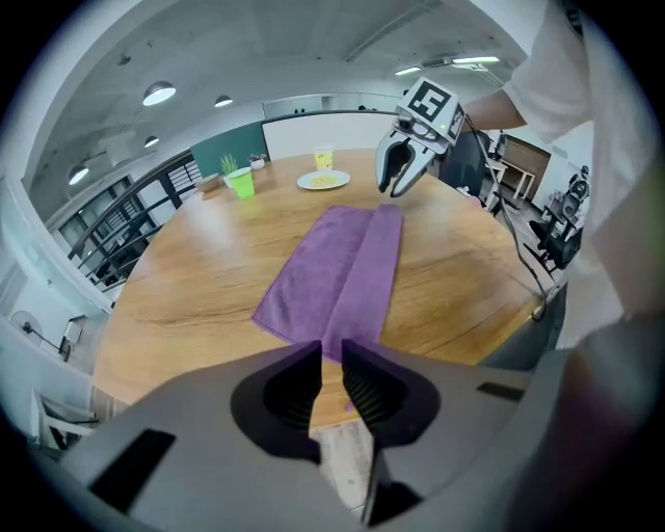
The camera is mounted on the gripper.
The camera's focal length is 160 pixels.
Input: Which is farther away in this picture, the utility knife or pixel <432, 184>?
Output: No utility knife visible.
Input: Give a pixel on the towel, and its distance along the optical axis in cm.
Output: <338, 276>, 20.4 cm
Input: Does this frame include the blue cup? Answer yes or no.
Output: No.
